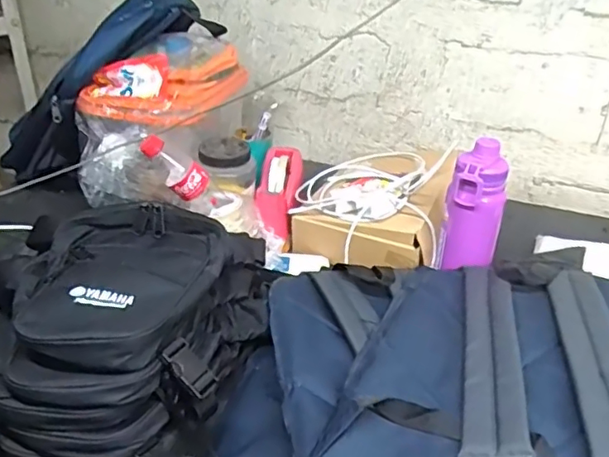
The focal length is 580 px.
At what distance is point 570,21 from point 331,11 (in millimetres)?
443

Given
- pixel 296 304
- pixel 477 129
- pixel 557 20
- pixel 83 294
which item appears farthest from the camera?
pixel 477 129

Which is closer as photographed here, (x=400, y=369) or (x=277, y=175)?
(x=400, y=369)

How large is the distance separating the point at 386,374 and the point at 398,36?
775mm

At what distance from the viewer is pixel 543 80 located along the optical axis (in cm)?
106.3

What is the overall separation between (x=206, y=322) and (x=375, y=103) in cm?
72.3

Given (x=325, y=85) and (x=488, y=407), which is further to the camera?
(x=325, y=85)

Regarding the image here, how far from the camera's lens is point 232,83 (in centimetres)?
108.0

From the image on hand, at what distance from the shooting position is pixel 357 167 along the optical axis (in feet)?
3.467

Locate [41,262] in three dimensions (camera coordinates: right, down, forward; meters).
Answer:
(-0.295, 0.038, 0.653)

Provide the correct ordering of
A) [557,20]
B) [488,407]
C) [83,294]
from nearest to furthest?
[488,407], [83,294], [557,20]

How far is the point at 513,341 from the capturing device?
0.587m

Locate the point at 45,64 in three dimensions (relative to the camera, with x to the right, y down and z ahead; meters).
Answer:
(-0.703, -0.444, 1.588)

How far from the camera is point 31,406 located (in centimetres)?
51.7

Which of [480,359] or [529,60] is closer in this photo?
[480,359]

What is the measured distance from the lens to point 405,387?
55.6 centimetres

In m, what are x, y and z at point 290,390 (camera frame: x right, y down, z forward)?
(-0.014, 0.165, 0.588)

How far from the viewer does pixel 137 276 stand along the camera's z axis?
617mm

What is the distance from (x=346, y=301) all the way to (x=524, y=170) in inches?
23.84

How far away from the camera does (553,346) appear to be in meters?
0.585

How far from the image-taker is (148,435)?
1.759 ft

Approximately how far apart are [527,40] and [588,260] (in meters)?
0.444

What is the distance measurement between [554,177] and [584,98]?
15.4 cm
